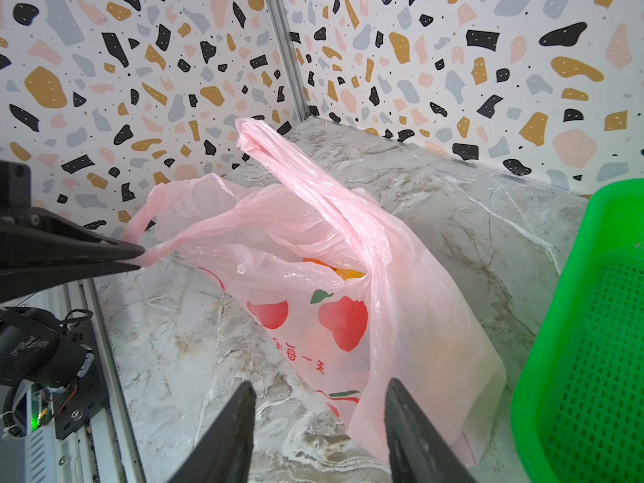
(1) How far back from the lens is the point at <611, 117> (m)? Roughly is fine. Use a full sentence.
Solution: From the viewpoint of this photo, the point at <611, 117> is 0.39 metres away.
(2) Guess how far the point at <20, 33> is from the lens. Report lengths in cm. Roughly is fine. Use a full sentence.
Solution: The range from the camera to the point at <20, 33> is 47 centimetres.
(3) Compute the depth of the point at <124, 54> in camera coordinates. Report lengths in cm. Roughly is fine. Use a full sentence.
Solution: The point at <124, 54> sits 56 centimetres from the camera.
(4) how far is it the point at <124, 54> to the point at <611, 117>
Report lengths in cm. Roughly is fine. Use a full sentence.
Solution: The Euclidean distance from the point at <124, 54> to the point at <611, 117> measures 88 centimetres.
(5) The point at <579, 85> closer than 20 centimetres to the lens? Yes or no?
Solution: No
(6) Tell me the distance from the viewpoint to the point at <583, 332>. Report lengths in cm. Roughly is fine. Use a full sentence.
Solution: The point at <583, 332> sits 32 centimetres from the camera.
